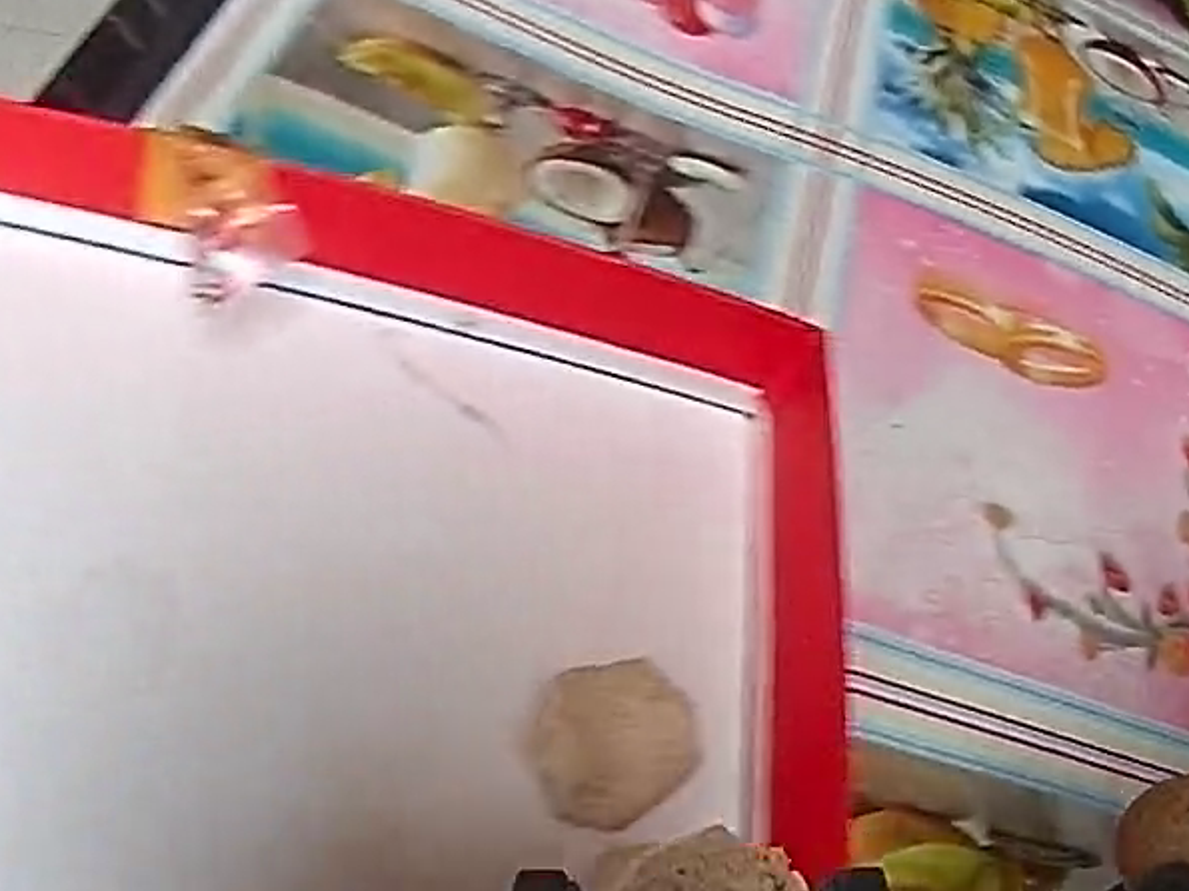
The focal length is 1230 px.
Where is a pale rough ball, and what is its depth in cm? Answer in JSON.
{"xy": [616, 732], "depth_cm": 19.1}
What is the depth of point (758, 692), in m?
0.220
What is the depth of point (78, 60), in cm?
25.9
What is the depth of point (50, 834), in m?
0.166
